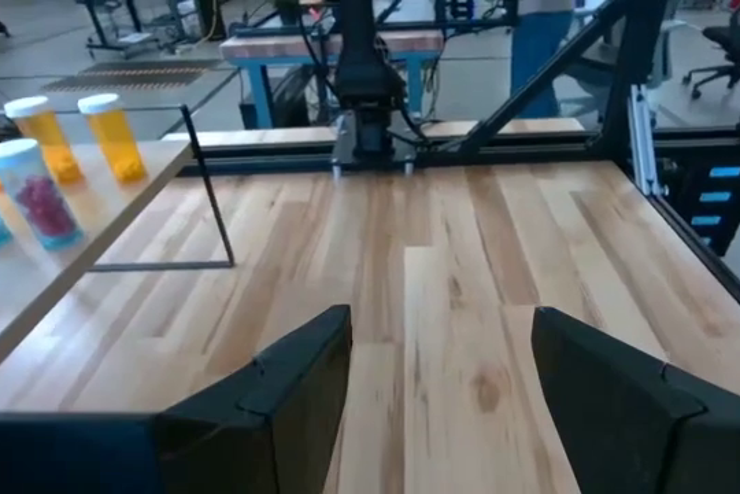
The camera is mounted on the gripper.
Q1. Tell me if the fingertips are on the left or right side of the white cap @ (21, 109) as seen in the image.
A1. right

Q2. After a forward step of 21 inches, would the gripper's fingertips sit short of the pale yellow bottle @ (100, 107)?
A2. no

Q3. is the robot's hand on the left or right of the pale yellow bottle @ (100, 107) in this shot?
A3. right

